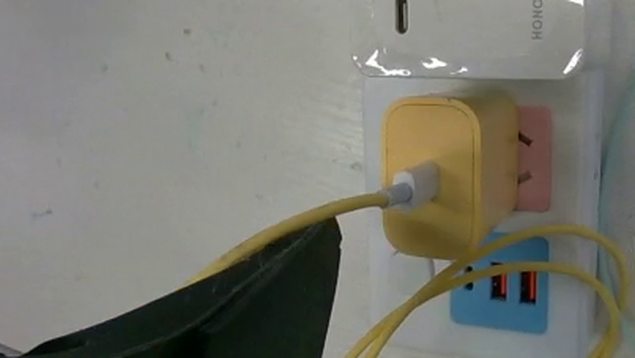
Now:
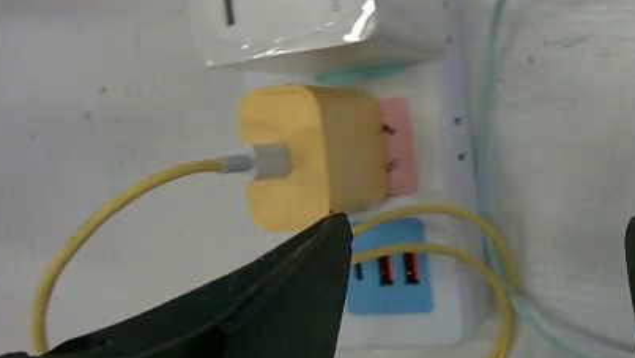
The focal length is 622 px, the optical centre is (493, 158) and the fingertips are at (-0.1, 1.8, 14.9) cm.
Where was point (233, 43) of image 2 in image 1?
[405, 54]
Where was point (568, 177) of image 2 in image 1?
out of view
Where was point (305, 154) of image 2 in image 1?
[457, 177]
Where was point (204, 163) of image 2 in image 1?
[368, 197]
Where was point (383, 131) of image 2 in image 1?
[518, 140]
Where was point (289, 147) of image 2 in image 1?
[440, 168]
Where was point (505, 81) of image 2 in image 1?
out of view
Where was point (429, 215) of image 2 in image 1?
[559, 235]
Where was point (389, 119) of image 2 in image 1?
[527, 128]
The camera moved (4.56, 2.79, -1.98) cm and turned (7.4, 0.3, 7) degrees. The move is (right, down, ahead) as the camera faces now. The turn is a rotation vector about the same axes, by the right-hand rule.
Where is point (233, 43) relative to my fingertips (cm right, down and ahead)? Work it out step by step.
Match in image 1: (405, 54)
Lens distortion: small
Corrected for the turn = (405, 54) rotated by (-7.4, -0.3, -7) degrees = (396, 147)
Parallax in x = 396 - 233 = 163 px
Pixels from centre = 396 - 493 = -97 px
Depth = (focal length * move right - pixels from centre * move ahead) / parallax = (622 * 4.56 - (-97) * (-1.98)) / 163 = (2836.32 - 192.06) / 163 = 2644.26 / 163 = 16.2 cm
Right of the camera = (x - centre x) * depth / focal length = (233 - 493) * 16.2 / 622 = -6.8 cm
Down from the camera = (y - centre y) * depth / focal length = (43 - 158) * 16.2 / 622 = -3.0 cm
Offset = (right, down, depth) - fingertips = (-6.8, -3.0, 16.2) - (-0.1, 1.8, 14.9) = (-6.7, -4.8, 1.3) cm
Between the fingers? no
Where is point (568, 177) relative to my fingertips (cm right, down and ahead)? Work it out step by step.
Match in image 1: out of view, so can't triangulate
Depth: about 22.9 cm
Right of the camera = (x - centre x) * depth / focal length = (568 - 493) * 22.9 / 622 = 2.8 cm
Down from the camera = (y - centre y) * depth / focal length = (177 - 158) * 22.9 / 622 = 0.7 cm
Offset = (right, down, depth) - fingertips = (2.8, 0.7, 22.9) - (-0.1, 1.8, 14.9) = (2.9, -1.1, 8.0) cm
Between the fingers? no
